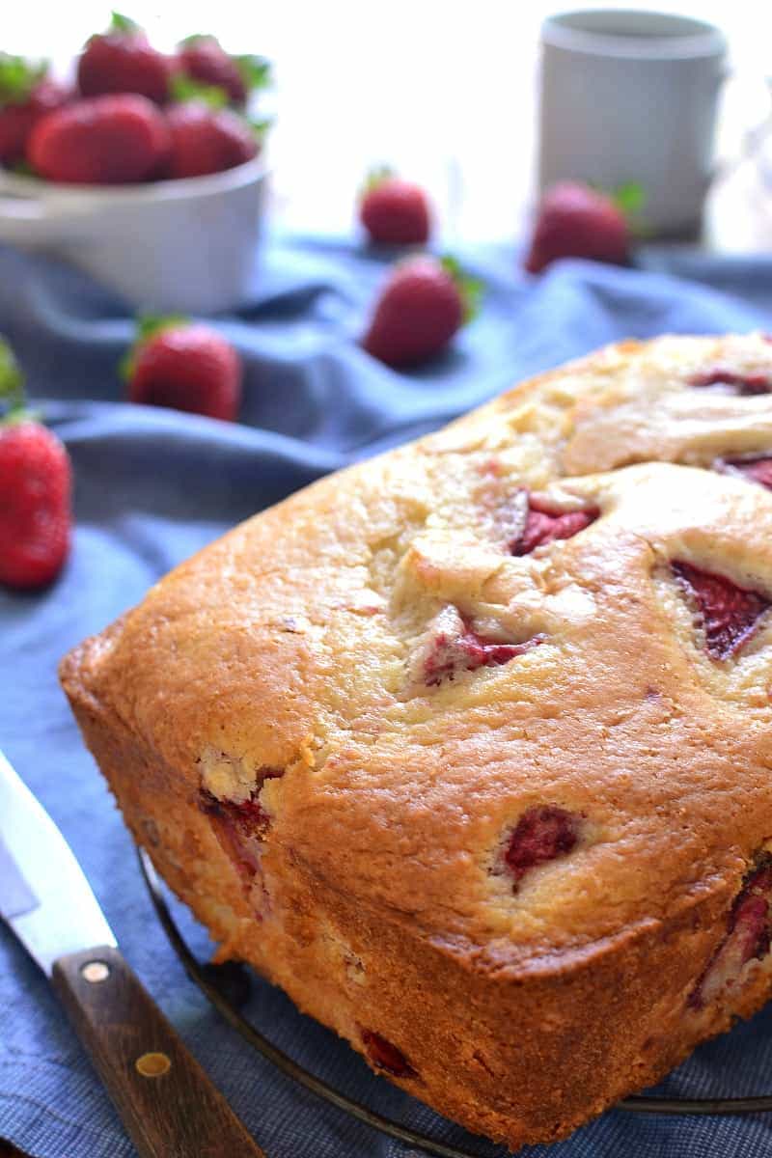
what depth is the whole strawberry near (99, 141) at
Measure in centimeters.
About 61.5 centimeters.
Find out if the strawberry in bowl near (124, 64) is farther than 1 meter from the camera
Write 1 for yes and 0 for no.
0
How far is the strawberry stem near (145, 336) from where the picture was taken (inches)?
About 23.7 inches.
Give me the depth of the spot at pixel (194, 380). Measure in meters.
About 0.594 meters.
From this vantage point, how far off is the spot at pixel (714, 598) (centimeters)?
About 42.2 centimeters.
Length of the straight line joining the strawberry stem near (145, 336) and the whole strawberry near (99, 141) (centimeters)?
About 6.3 centimeters.
